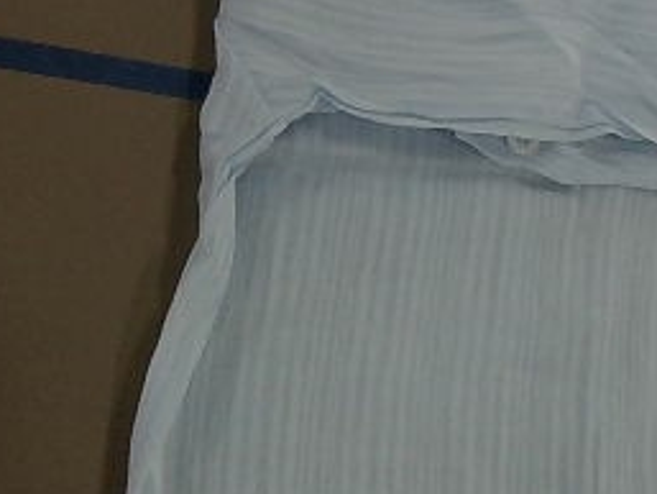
whether the spot at pixel (481, 8) is farther from the viewer than the spot at pixel (216, 285)
Reply YES or NO.
YES.

how far between the spot at pixel (328, 136) and the spot at pixel (440, 55)
I need it in cm. Just the number.
4.8

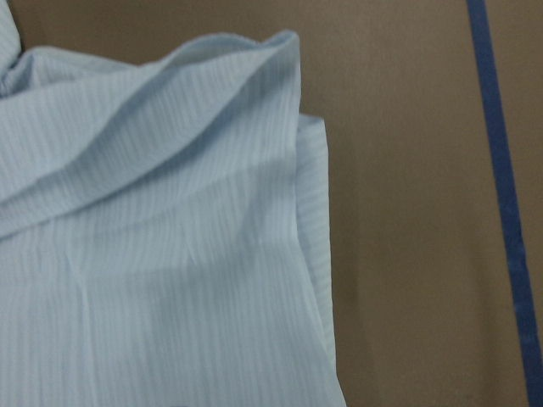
how far between the spot at pixel (528, 367) and the spot at pixel (356, 45)
I need it in cm. Just the number.
19.4

